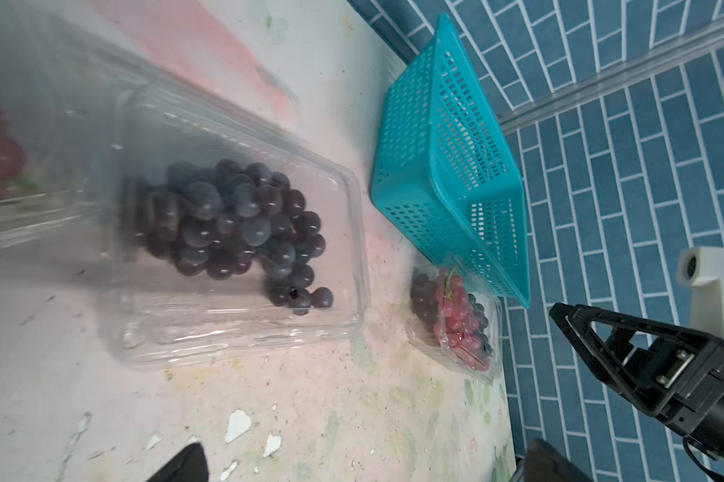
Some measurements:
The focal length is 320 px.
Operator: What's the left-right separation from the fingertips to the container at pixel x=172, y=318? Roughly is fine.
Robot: left: 125 mm
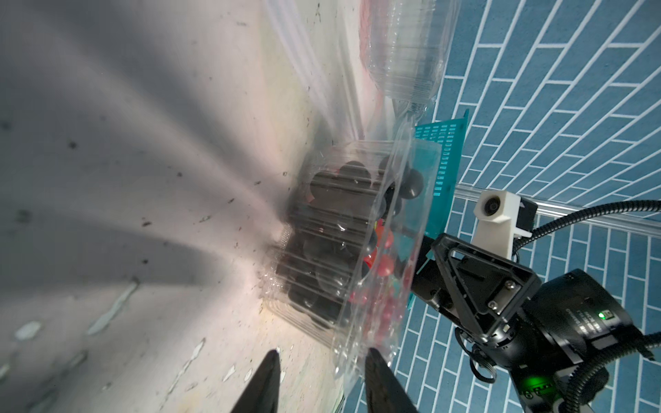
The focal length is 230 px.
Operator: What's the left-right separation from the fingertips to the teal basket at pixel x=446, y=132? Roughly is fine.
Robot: right: 208 mm
